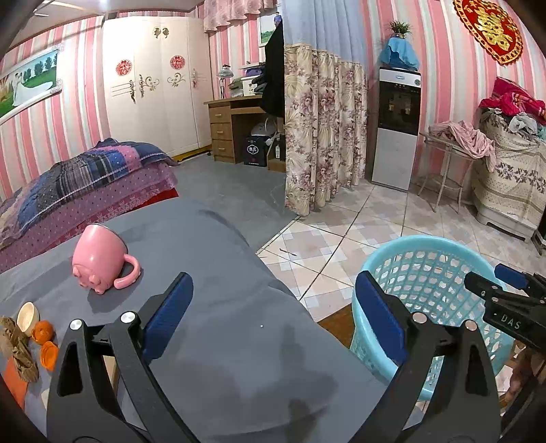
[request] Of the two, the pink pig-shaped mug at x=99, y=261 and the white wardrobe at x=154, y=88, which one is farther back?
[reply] I think the white wardrobe.
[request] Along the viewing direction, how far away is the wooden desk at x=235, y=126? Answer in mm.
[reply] Approximately 2083 mm.
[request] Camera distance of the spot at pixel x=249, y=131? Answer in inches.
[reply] It's about 86.4 in away.
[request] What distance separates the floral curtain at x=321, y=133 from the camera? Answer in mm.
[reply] It's 1042 mm away.
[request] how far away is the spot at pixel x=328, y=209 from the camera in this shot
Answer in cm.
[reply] Around 134.1 cm.
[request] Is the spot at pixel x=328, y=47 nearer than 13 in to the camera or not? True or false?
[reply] False
